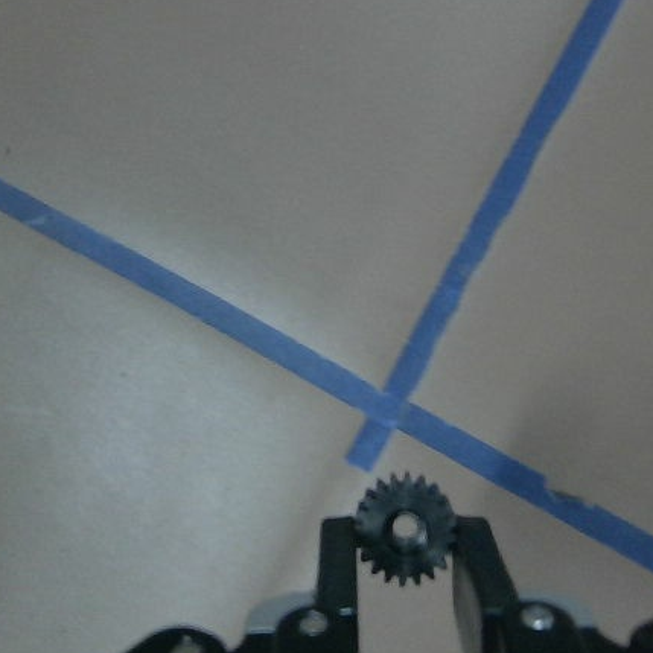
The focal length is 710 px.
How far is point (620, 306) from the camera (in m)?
0.23
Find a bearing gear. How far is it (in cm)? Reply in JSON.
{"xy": [404, 516], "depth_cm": 15.1}
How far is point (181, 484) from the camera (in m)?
0.24
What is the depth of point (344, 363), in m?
0.24
